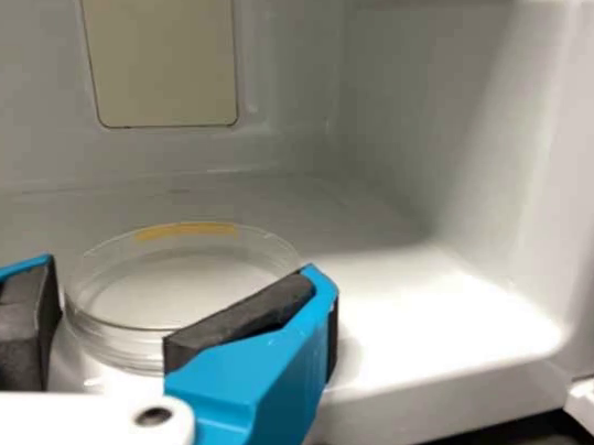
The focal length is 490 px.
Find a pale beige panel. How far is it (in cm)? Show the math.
Location: (163, 47)
Opposite edges: (87, 53), (234, 47)
Apparent size = √((234 - 87)² + (53 - 47)²) = 147 px
Actual size ≈ 10.7 cm
Distance from the camera = focal length · actual size / apparent size = 490 · 10.7 / 147 = 35.7 cm
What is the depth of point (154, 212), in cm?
35.2
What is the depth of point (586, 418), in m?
0.21
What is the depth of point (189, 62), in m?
0.39
